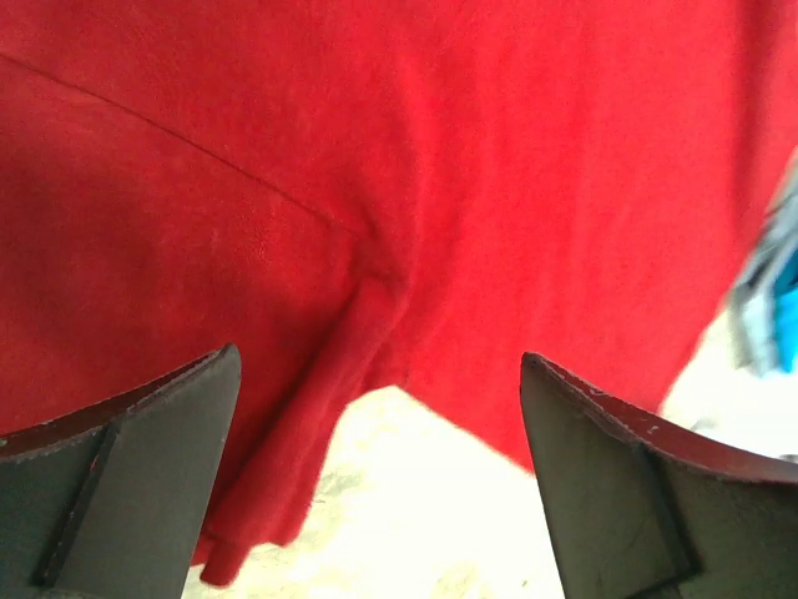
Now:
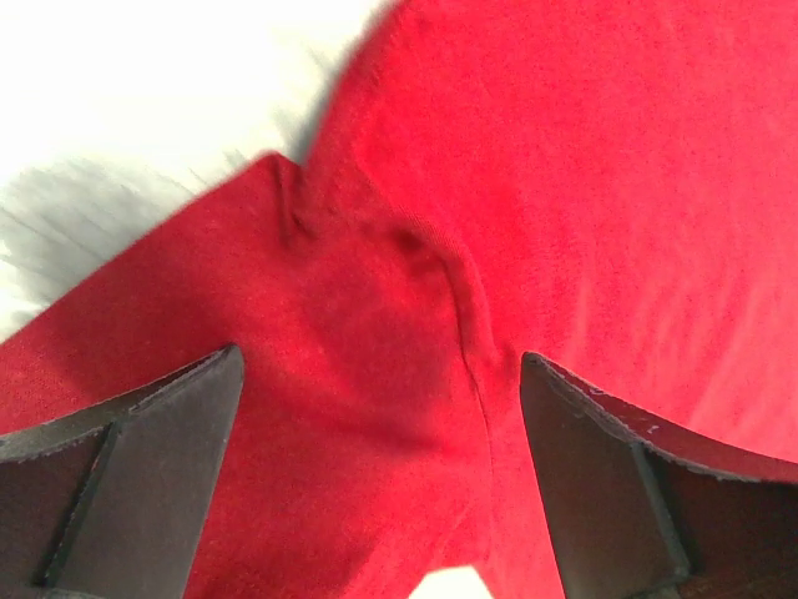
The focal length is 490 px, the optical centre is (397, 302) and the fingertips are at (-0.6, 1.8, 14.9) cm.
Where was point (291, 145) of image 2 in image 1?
out of view
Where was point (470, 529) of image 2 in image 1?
[387, 353]
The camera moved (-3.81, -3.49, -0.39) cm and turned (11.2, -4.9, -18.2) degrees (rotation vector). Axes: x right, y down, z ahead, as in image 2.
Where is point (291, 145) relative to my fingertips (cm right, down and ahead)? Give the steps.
Match in image 1: out of view, so can't triangulate
Depth by eye ≈ 13.8 cm
Right of the camera = (x − centre x) × depth ÷ focal length = (291 − 397) × 13.8 ÷ 490 = -3.0 cm
Down from the camera = (y − centre y) × depth ÷ focal length = (145 − 302) × 13.8 ÷ 490 = -4.4 cm
From the fingertips = (right, down, depth) − fingertips = (-3.0, -4.4, 13.8) − (-0.6, 1.8, 14.9) = (-2.4, -6.2, -1.1) cm
Would the fingertips close on that exact spot? no
